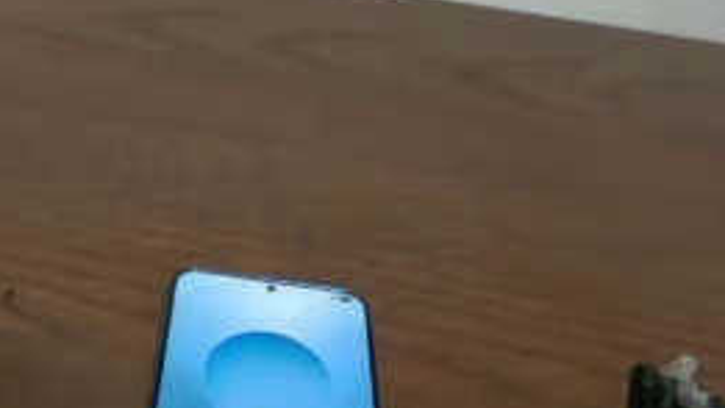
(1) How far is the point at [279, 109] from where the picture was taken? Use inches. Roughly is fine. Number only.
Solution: 18
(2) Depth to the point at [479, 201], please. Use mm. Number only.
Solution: 441
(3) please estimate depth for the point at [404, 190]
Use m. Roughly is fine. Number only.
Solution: 0.43
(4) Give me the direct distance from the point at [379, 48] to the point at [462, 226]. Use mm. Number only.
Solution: 165
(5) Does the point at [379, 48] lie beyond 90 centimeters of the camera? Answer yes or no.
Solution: No.
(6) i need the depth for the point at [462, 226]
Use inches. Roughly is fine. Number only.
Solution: 17
